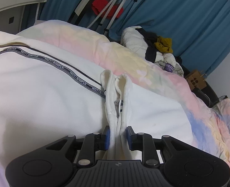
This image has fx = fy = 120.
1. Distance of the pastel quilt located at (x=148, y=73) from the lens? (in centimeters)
50.2 cm.
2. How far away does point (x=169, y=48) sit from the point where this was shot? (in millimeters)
1114 mm.
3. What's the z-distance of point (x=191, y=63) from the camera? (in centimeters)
152.3 cm.
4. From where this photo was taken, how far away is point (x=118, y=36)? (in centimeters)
138.7 cm.
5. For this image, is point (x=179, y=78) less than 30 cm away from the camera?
No.
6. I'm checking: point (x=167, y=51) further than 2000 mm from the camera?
No.
